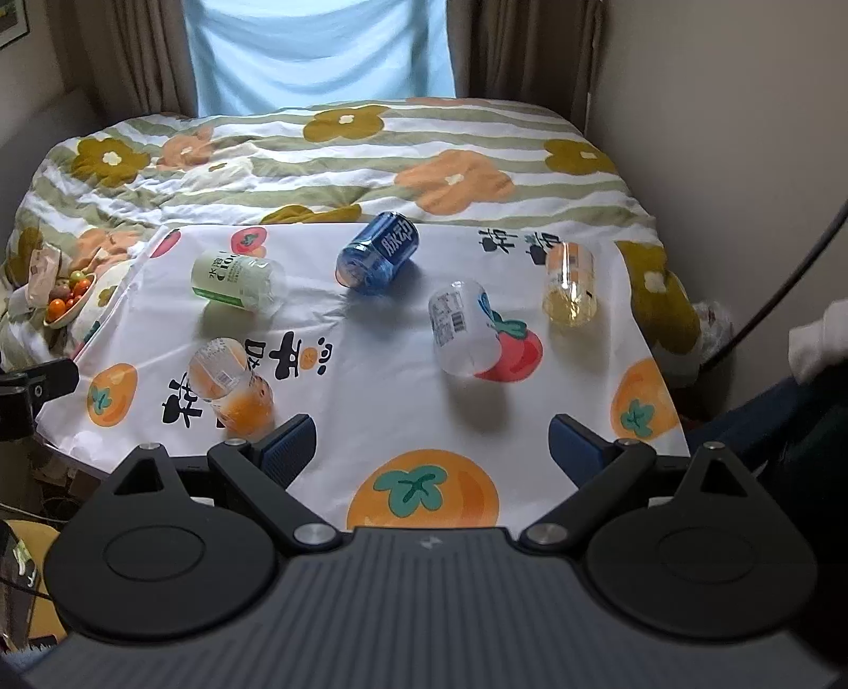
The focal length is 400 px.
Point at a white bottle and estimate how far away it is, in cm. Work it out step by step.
Pixel: (466, 343)
Endpoints: (451, 284), (474, 374)
Apparent span = √((474 − 451)² + (374 − 284)²) = 93 px
True span ≈ 8.9 cm
Distance = focal length × true span ÷ apparent span = 400 × 8.9 ÷ 93 = 38.3 cm
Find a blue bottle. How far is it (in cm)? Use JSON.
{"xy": [372, 259], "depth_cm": 41.9}
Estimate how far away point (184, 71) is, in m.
1.18
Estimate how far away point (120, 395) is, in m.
0.36
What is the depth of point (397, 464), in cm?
33.4
